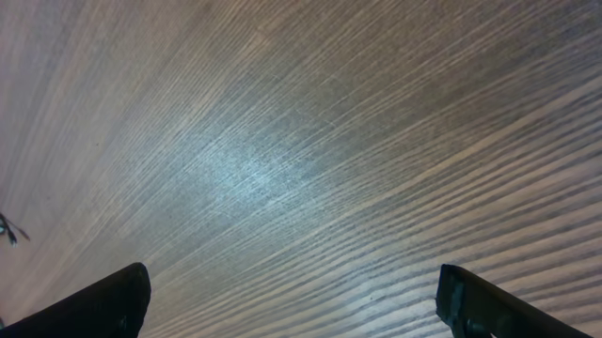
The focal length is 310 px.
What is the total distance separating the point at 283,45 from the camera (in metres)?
0.19

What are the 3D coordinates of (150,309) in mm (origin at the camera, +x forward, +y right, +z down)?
(331, -161, 155)

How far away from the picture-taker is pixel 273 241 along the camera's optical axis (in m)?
0.23

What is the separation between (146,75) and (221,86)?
0.260 feet

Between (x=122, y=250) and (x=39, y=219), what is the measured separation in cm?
17.3

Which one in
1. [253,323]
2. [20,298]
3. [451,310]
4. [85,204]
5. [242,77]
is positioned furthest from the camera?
[20,298]

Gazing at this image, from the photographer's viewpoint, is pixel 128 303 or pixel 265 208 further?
pixel 265 208

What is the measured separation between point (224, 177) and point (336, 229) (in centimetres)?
9.6

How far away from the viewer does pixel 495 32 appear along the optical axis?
0.14 meters

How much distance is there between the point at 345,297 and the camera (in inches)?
8.46

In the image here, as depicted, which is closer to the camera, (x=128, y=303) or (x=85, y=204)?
(x=128, y=303)

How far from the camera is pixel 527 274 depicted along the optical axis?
0.16 metres

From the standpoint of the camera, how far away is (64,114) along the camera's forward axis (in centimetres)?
31.9

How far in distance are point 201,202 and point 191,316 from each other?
0.426 ft

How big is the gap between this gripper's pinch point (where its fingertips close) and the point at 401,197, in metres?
0.11

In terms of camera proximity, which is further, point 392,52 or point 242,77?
point 242,77

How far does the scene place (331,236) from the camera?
208mm

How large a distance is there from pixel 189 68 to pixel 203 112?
0.113 ft

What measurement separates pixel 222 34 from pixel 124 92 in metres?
0.12

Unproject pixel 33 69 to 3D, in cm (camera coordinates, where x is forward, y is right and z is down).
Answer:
(32.4, -28.4, -10.7)

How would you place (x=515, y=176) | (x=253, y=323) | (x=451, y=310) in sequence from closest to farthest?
(x=451, y=310), (x=515, y=176), (x=253, y=323)

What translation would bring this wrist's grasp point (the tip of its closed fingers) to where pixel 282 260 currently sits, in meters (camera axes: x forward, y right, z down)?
(0.138, -0.012, 0.036)

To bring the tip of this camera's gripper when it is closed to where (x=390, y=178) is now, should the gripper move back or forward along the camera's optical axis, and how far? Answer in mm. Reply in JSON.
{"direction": "forward", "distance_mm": 86}

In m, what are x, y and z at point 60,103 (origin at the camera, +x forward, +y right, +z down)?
(0.317, -0.250, -0.068)

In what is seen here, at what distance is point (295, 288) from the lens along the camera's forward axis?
233 millimetres

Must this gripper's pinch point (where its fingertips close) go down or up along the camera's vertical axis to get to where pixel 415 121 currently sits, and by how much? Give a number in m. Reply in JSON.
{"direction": "up", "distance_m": 0.061}

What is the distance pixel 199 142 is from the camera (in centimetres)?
24.2
